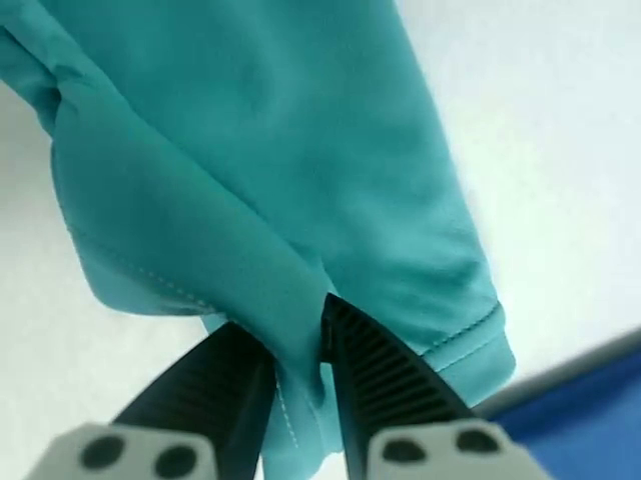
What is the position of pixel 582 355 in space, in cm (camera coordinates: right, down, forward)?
(11.7, 5.3, 21.0)

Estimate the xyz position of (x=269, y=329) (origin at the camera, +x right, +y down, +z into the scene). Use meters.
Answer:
(-0.016, 0.024, 0.120)

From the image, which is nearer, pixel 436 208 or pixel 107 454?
pixel 107 454

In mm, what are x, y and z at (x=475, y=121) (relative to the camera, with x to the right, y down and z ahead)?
(54, -44, 168)

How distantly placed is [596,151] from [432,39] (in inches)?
3.16

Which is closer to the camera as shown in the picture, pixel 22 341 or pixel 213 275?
pixel 213 275

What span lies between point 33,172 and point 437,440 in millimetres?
155

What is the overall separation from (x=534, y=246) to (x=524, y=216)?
1.5 cm

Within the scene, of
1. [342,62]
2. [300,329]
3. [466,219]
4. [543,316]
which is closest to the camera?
[300,329]

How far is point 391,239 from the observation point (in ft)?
0.54

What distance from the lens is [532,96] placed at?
168mm

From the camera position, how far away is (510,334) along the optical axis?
0.661 feet

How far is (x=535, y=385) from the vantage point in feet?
0.70

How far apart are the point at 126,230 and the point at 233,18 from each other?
71mm

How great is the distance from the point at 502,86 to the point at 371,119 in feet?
0.17

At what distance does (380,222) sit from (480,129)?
5.2 centimetres

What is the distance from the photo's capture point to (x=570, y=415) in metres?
0.20

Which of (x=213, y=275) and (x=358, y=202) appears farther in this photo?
(x=358, y=202)

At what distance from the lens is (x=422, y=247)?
6.64 inches

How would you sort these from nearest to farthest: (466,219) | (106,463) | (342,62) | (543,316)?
(106,463) < (342,62) < (466,219) < (543,316)

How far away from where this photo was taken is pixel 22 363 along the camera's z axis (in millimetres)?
177

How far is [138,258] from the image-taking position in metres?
0.13

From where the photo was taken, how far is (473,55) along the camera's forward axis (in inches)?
6.31
